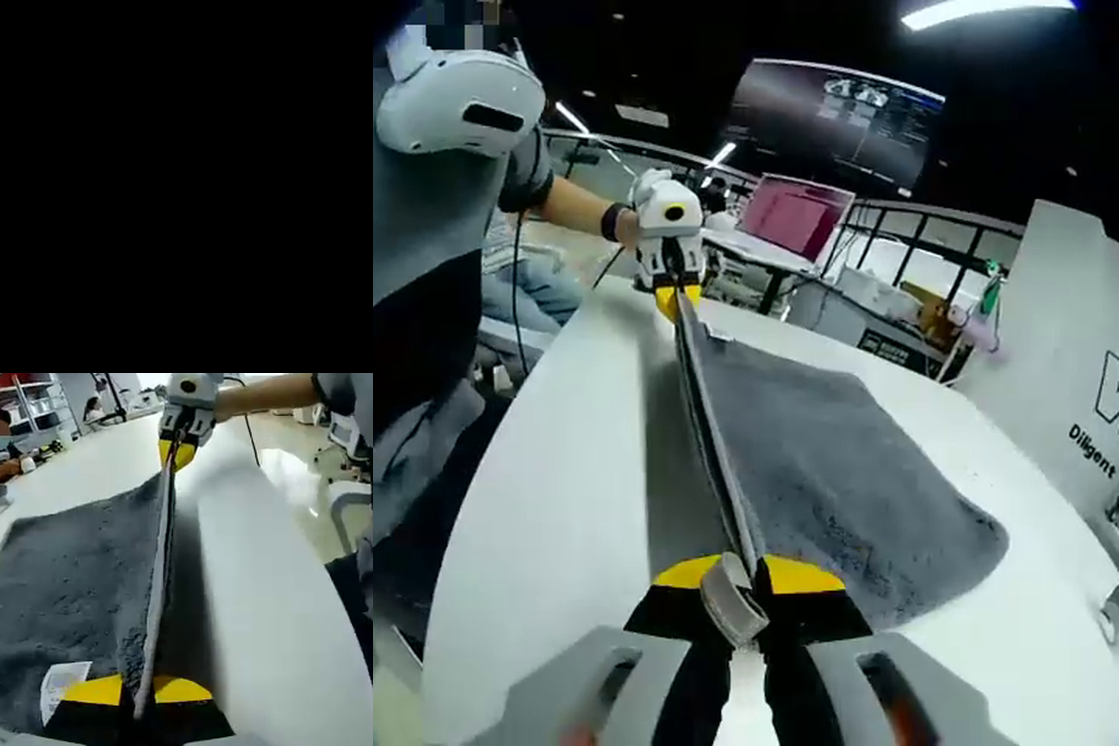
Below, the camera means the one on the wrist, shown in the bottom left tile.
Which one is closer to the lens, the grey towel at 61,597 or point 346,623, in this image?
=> point 346,623
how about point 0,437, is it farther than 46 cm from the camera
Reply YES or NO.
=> YES
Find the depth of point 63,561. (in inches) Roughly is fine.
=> about 11 in
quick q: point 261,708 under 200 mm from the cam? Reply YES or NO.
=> YES
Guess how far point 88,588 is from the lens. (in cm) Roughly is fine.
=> about 22 cm
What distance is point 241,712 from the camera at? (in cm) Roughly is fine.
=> about 13 cm
